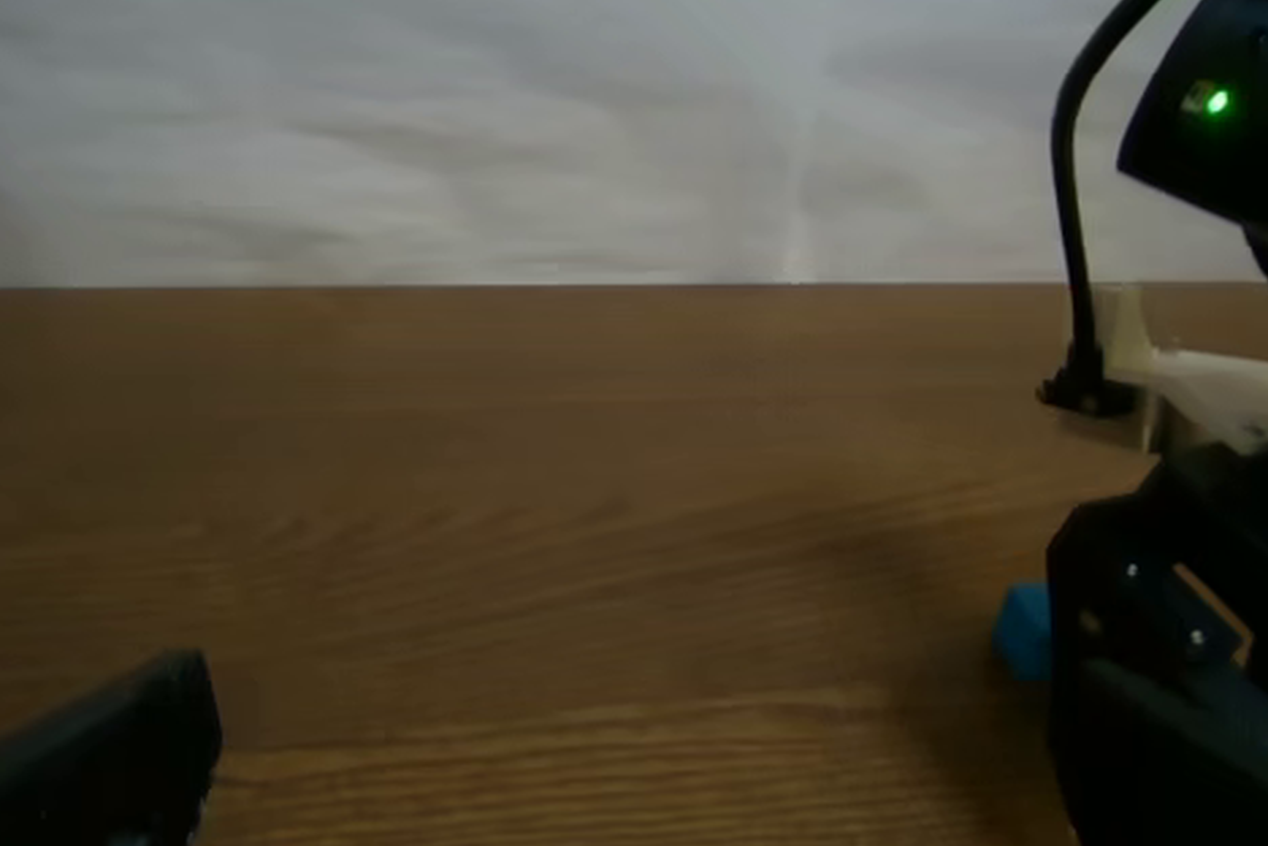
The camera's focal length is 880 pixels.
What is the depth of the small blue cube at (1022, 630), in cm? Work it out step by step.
Physical span ~ 3.6 cm
Edge pixels: (1022, 584), (1022, 679)
Apparent span = 679 - 584 = 95 px
Distance = focal length * physical span / apparent span = 880 * 3.6 / 95 = 33.3 cm
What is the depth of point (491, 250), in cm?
62.9
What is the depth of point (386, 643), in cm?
33.5
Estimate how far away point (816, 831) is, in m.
0.278
